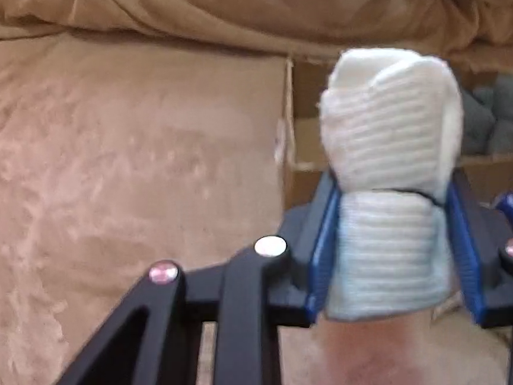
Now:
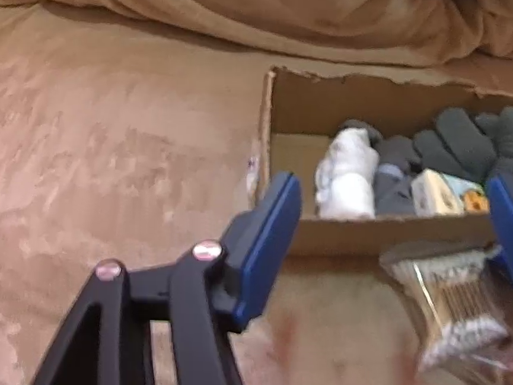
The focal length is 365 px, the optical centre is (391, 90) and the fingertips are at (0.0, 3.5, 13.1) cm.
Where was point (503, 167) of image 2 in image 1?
[502, 130]
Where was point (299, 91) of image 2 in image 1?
[315, 81]
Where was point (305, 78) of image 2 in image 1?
[320, 67]
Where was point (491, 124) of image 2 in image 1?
[488, 95]
